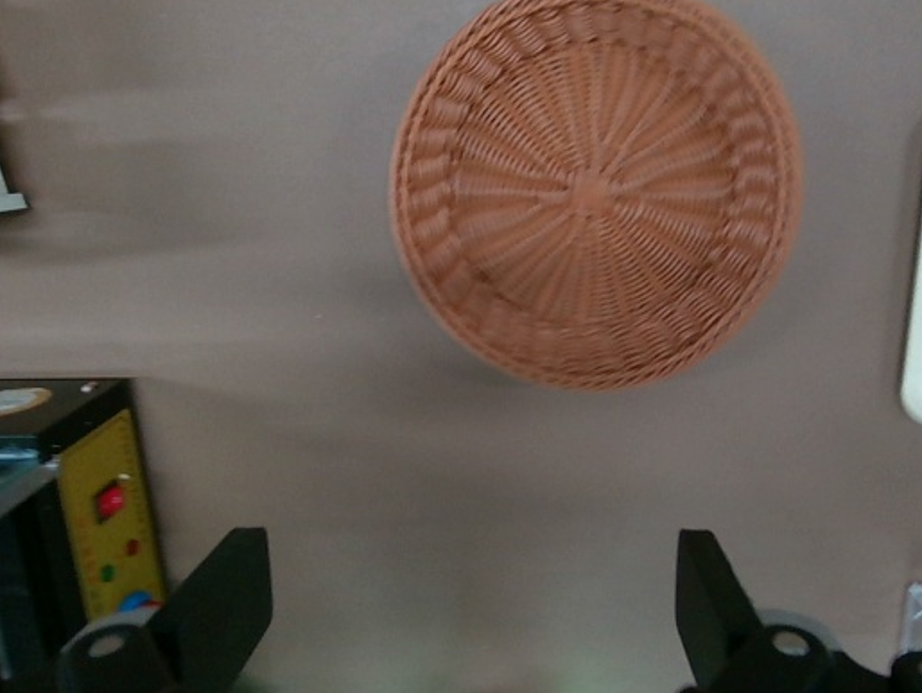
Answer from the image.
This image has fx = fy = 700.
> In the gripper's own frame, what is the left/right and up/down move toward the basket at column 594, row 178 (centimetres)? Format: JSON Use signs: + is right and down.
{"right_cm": 6.4, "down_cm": -9.6}
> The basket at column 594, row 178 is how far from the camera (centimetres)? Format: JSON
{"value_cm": 53.9}
